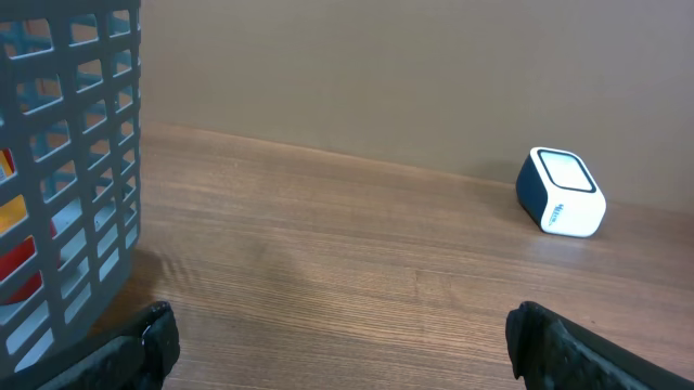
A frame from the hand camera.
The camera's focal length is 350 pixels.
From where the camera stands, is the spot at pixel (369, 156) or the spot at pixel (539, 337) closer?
The closer one is the spot at pixel (539, 337).
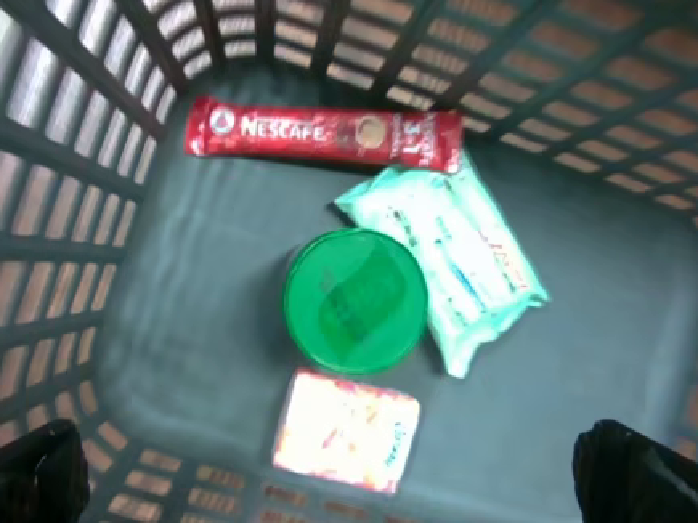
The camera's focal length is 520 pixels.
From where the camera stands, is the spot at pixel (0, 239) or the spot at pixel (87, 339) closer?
The closer one is the spot at pixel (0, 239).
